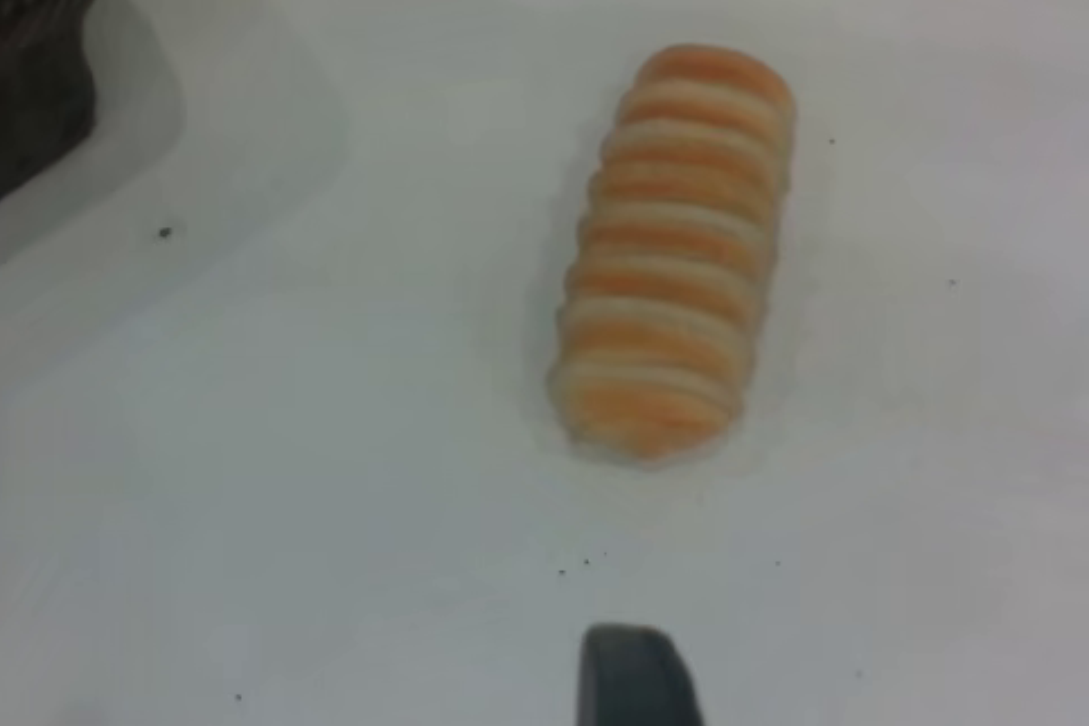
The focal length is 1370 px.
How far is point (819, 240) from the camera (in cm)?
48.0
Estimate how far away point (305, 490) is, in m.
0.469
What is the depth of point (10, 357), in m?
0.503
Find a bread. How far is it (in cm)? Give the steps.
Position in the image: (675, 249)
Opposite edges: (633, 461), (714, 47)
Span in the image = √((714 − 633)² + (461 − 47)²) = 422 px
Actual span ≈ 14.4 cm
Depth = focal length × actual span ÷ span in the image = 1370 × 14.4 ÷ 422 = 46.7 cm
